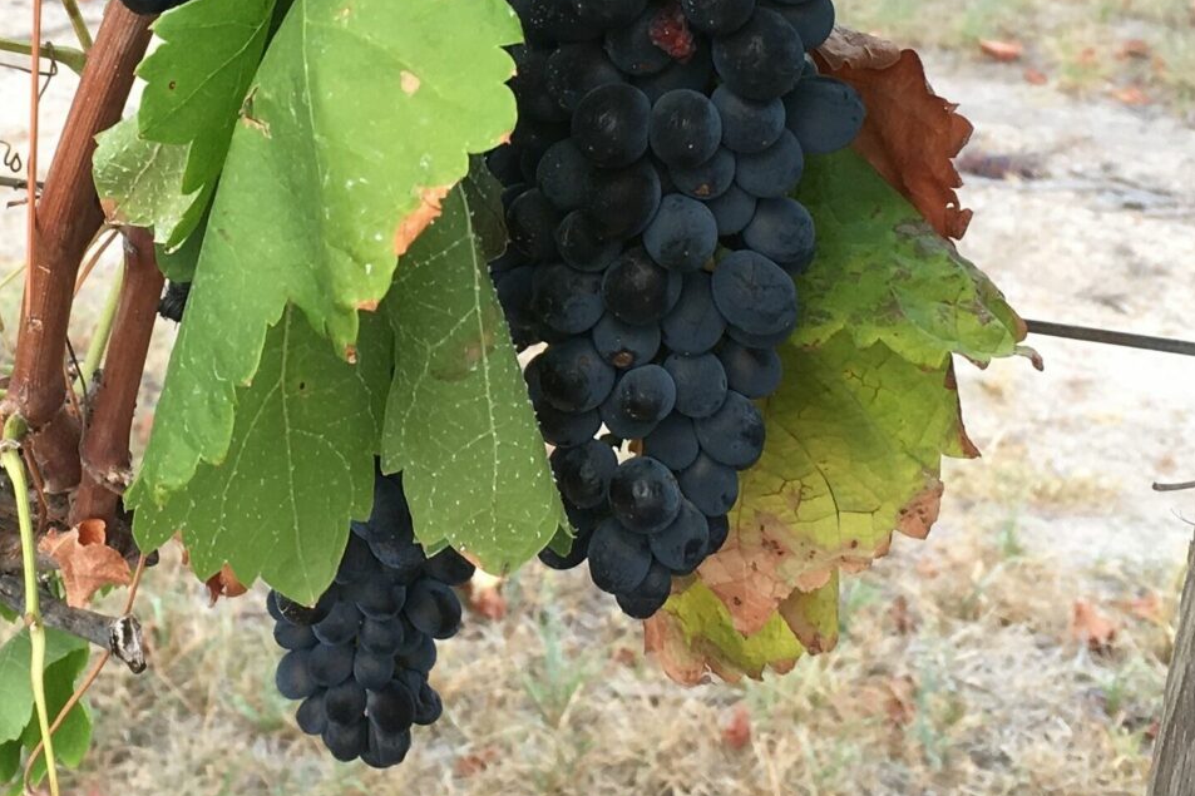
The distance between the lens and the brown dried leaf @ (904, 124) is 60.5 cm.
